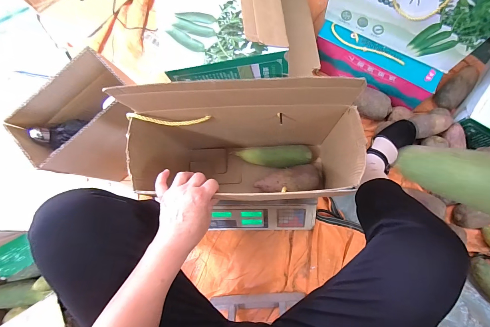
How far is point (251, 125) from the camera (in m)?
0.423
